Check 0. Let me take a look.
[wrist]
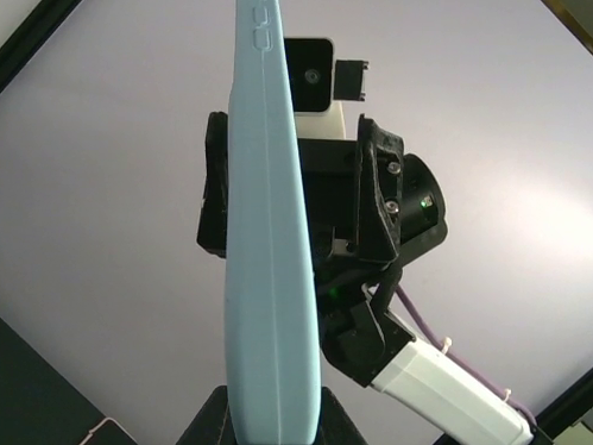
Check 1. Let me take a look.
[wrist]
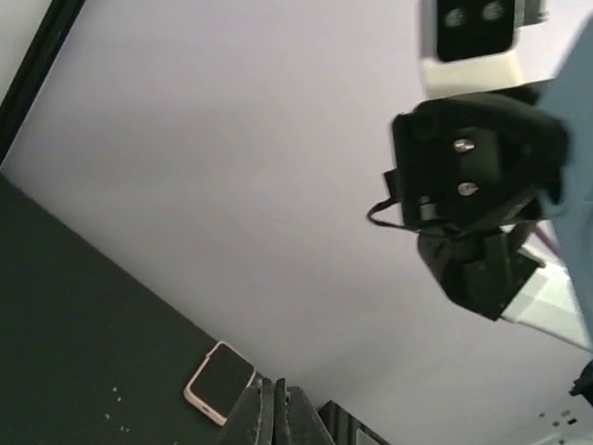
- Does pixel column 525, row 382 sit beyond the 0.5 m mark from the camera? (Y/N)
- Y
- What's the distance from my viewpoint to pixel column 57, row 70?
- 0.731 m
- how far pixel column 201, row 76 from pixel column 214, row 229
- 0.238 m
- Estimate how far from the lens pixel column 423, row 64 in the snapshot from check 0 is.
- 0.736 m
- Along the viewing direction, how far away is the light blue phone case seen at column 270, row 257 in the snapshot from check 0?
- 0.077 m
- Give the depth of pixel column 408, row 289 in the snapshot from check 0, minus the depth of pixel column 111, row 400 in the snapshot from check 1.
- 0.250 m
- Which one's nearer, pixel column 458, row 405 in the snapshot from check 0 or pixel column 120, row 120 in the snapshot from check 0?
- pixel column 458, row 405 in the snapshot from check 0
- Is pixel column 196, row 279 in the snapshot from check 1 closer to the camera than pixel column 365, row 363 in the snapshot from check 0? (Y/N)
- N
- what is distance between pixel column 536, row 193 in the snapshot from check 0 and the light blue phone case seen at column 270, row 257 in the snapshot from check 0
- 0.776 m
